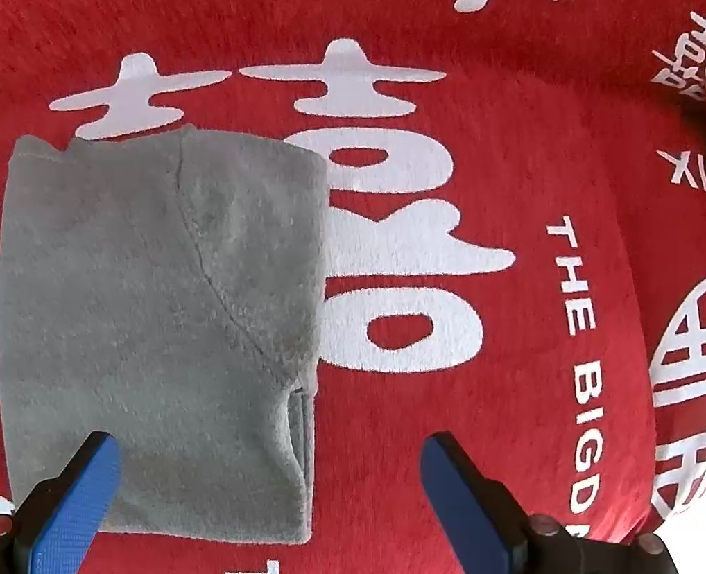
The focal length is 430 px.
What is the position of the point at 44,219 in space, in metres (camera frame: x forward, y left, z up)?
(0.226, 0.199, 0.049)

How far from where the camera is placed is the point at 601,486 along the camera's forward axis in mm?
296

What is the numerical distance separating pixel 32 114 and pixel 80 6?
13.5 centimetres

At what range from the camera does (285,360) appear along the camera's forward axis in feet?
0.773

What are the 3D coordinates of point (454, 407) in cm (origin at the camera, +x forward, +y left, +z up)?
(28.1, -7.2, -8.1)

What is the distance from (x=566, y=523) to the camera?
0.287m

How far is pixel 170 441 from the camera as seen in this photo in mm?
221

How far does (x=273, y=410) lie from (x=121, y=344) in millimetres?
98

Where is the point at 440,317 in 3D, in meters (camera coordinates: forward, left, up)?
(0.294, -0.062, -0.021)

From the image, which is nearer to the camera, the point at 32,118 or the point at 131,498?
the point at 131,498

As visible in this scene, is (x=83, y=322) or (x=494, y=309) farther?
(x=494, y=309)

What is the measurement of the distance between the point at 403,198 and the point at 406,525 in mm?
234

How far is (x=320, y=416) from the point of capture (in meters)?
0.266

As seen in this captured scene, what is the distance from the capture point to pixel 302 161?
271 mm

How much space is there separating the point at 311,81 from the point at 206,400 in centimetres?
27.5

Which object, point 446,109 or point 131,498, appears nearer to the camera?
point 131,498

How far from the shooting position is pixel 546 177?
1.157ft

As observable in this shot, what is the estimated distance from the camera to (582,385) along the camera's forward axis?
0.304 m

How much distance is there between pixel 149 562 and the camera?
23.6cm

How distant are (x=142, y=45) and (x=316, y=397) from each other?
32.5 centimetres

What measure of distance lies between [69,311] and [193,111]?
19.5 centimetres
